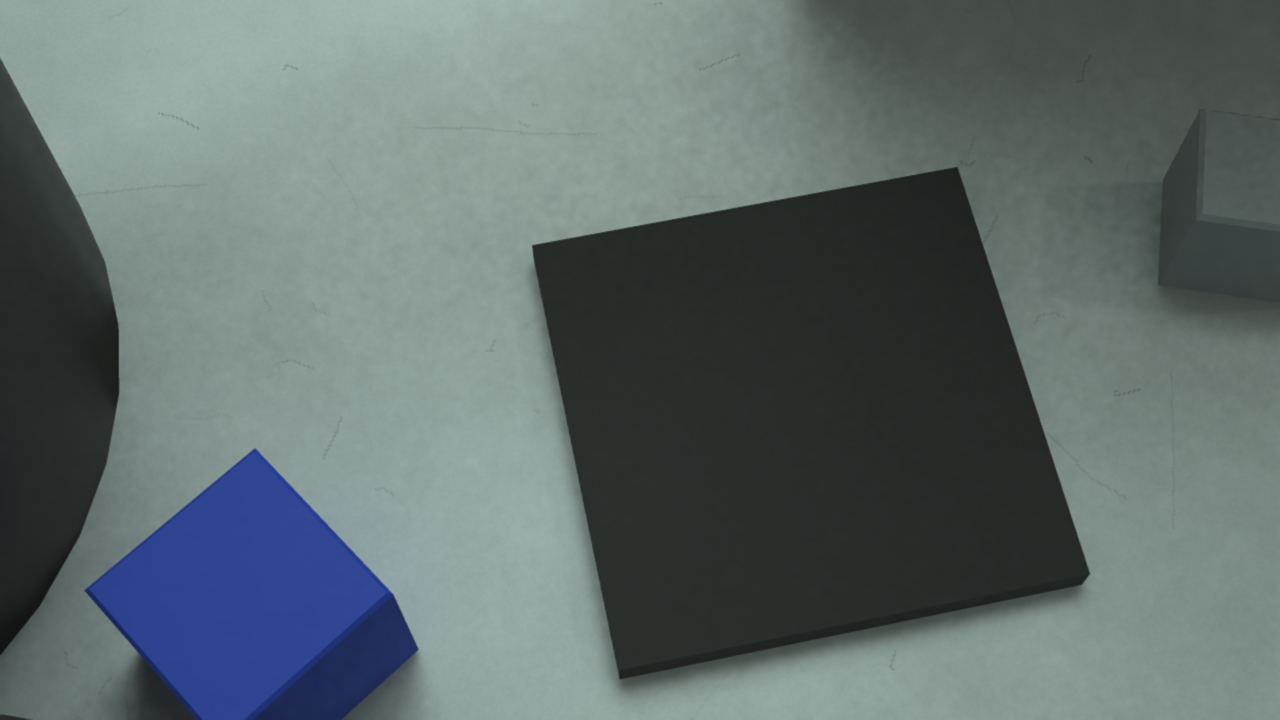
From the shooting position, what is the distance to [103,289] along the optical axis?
38.7 cm

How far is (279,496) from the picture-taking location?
33.4 cm

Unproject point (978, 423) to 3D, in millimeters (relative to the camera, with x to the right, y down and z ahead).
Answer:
(73, 14, 376)

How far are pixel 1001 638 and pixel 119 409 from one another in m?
0.20

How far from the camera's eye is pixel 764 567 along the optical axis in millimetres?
363

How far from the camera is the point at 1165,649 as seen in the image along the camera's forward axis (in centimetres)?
36.3

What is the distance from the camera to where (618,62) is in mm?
424

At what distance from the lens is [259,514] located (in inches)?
13.11

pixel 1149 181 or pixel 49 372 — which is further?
pixel 1149 181

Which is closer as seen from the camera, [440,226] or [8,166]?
[8,166]

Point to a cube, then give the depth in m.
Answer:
[256,605], 0.326 m

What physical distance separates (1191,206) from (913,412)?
0.07m

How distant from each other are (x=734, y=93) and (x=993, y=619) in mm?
140

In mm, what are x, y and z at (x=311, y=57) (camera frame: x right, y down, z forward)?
(-80, -74, 425)

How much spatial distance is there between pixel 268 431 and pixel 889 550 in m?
0.14

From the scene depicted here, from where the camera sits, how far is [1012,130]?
41.6 centimetres

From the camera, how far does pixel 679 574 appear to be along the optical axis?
36.2 cm
